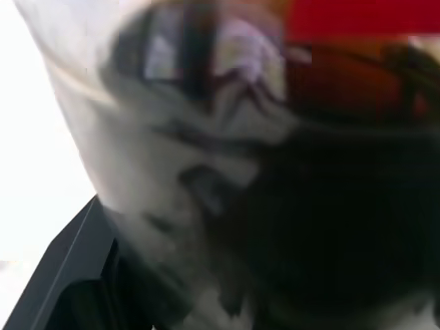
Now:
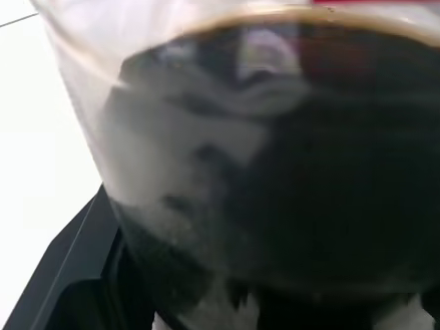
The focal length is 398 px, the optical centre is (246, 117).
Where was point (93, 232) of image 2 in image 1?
on the gripper
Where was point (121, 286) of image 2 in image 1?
on the gripper
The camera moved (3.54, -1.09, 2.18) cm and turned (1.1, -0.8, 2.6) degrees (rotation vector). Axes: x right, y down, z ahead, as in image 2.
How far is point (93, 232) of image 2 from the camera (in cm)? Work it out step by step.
Match in image 1: it moves with the camera, so can't triangulate
Depth by eye ≈ 6.9 cm
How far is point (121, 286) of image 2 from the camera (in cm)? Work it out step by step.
Match in image 1: it moves with the camera, so can't triangulate
Depth by eye ≈ 6.5 cm
